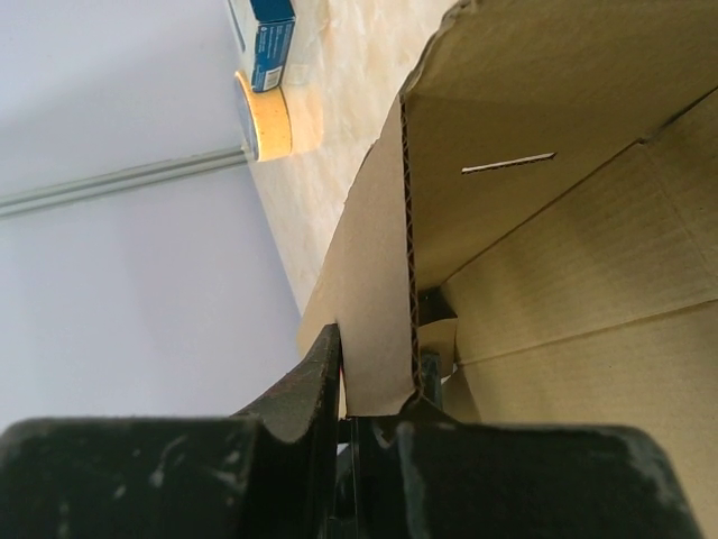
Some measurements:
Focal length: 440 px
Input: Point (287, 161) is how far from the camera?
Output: Approx. 547 mm
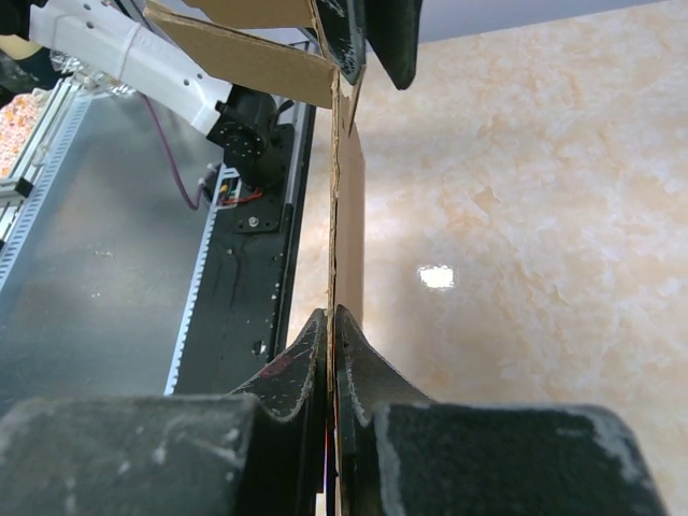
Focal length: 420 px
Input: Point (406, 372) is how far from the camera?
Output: Approx. 453 mm
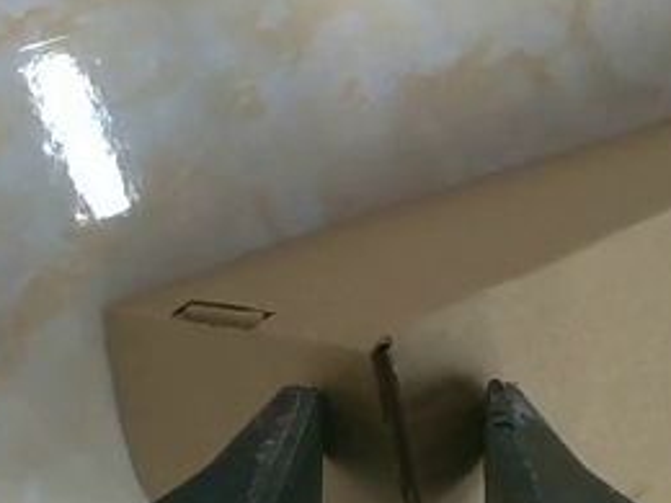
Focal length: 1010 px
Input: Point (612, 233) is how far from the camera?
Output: Approx. 163 mm
